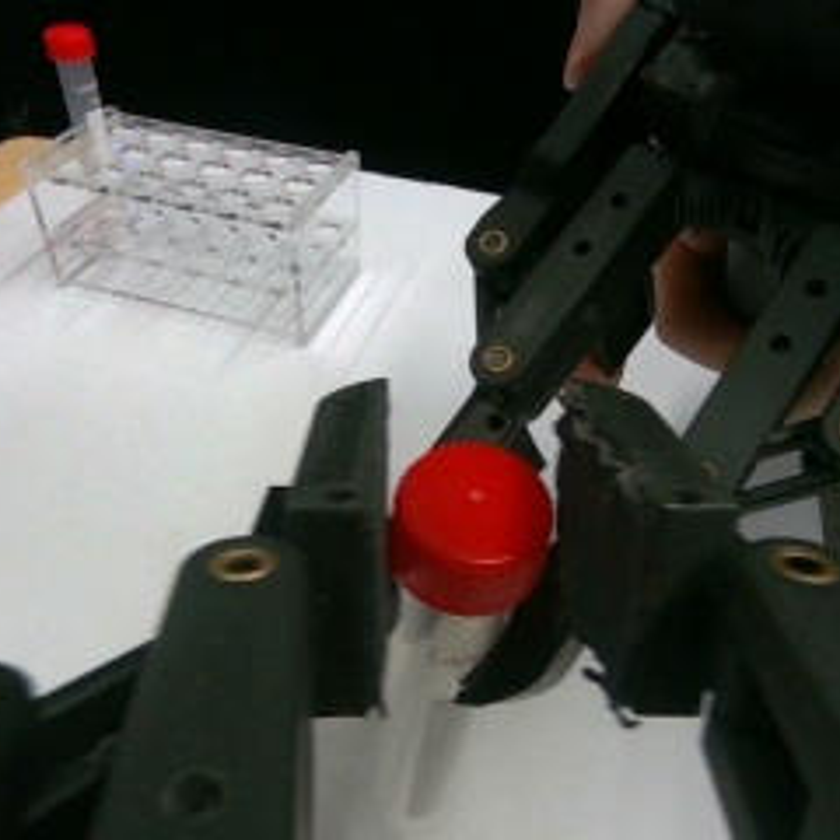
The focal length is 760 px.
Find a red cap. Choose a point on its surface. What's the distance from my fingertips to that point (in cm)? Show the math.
Where the fingertips would meet: pixel (470, 471), depth ≈ 11.4 cm
Red cap: pixel (470, 523), depth ≈ 9.9 cm
Forward = object depth - fingertip depth = 9.9 - 11.4 = -1.5 cm
Right of the fingertips ≈ -0.1 cm
Down from the fingertips ≈ 0.6 cm
Distance = √(forward² + right² + down²) = √((-1.5)² + (-0.1)² + 0.6²) = 1.6 cm
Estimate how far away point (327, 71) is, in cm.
90.8
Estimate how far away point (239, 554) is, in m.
0.07
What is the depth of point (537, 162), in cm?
13.5
